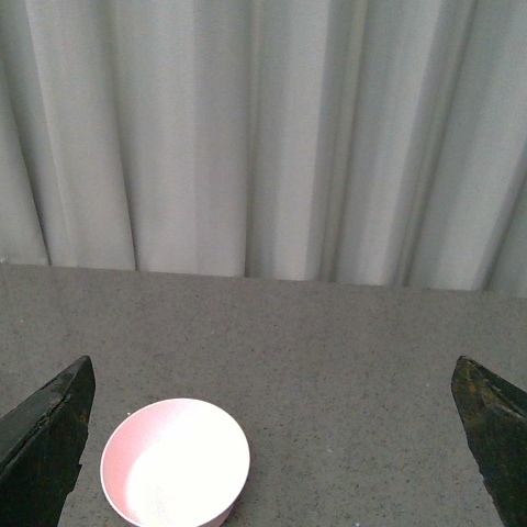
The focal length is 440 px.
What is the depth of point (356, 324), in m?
0.583
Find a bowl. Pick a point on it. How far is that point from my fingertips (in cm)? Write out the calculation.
Where the fingertips would meet: at (263, 367), depth ≈ 10.0 cm
Bowl: at (176, 460), depth ≈ 40.9 cm
Forward = object depth - fingertip depth = 40.9 - 10.0 = 30.9 cm
Right of the fingertips ≈ -5.7 cm
Down from the fingertips ≈ 15.8 cm
Distance = √(forward² + right² + down²) = √(30.9² + (-5.7)² + 15.8²) = 35.2 cm
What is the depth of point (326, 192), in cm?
63.2
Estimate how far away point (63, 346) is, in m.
0.543
